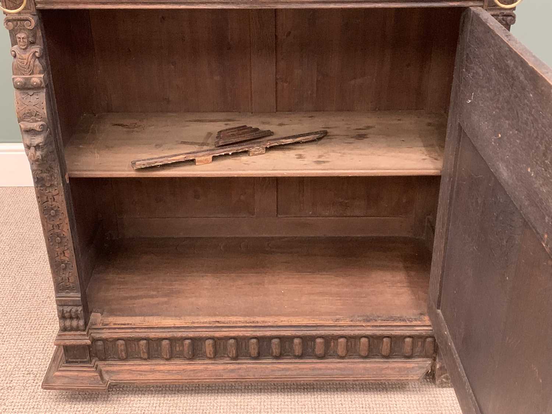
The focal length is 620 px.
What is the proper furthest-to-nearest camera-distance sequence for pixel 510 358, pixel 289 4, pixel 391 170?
pixel 391 170 → pixel 289 4 → pixel 510 358

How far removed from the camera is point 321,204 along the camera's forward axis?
6.05ft

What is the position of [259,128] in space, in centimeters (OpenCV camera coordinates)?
(-4, -20, 158)

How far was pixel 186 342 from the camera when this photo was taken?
59.8 inches

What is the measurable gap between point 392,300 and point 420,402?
26 cm

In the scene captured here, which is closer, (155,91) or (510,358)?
(510,358)

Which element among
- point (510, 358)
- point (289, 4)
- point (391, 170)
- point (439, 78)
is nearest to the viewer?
point (510, 358)

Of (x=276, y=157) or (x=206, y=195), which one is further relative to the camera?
(x=206, y=195)

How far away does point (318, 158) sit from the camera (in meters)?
1.43

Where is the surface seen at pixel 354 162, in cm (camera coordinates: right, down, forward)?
(18, -10, 141)

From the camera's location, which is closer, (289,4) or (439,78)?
(289,4)

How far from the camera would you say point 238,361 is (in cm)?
155

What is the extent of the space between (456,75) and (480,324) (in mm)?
481

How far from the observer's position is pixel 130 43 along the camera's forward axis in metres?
1.62

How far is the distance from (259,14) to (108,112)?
0.49 m

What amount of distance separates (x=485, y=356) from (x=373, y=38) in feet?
2.87

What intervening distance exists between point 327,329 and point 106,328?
54 centimetres

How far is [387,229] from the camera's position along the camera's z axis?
73.5 inches

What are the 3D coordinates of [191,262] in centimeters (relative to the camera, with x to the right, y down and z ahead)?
(-24, 16, 175)

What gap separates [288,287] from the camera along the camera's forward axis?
1649 mm

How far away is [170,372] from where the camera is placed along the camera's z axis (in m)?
1.54

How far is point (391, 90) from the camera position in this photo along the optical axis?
167 centimetres

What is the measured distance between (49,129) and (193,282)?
1.99 feet
